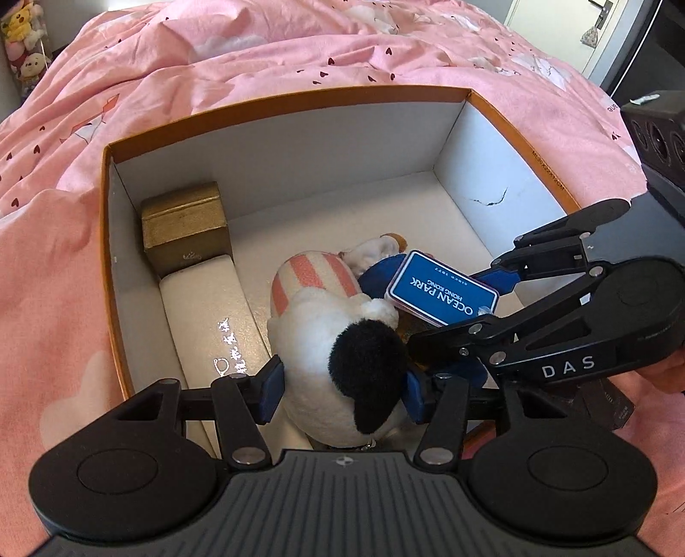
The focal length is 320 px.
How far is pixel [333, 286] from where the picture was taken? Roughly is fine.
166 millimetres
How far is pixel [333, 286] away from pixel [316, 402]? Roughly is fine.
61 millimetres
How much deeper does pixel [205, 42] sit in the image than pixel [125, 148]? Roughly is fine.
238 millimetres
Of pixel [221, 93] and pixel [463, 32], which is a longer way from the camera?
pixel [463, 32]
